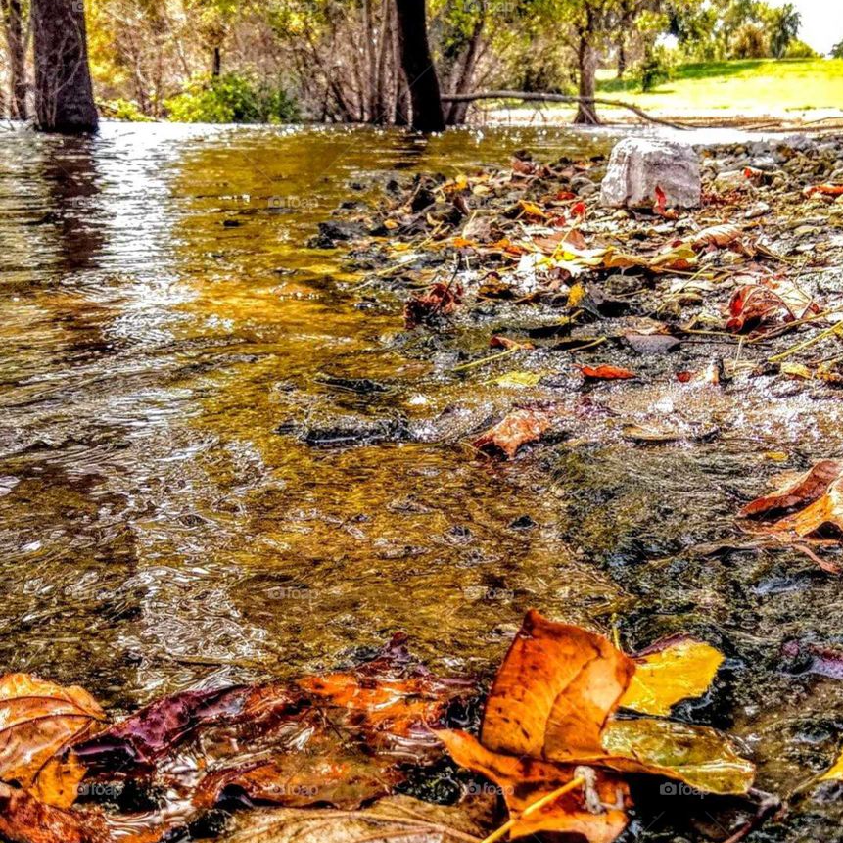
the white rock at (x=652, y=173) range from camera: 10 ft.
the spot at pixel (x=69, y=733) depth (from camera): 4 ft.
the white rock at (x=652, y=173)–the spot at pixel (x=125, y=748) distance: 7 ft.
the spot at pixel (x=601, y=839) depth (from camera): 4 ft.
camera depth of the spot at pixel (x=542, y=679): 4 ft.
